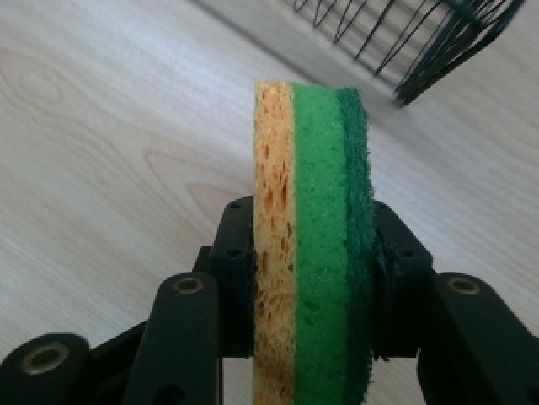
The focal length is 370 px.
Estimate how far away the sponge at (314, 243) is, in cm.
8.2
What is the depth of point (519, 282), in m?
0.19
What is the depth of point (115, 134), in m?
0.19
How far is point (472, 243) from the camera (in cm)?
18.8
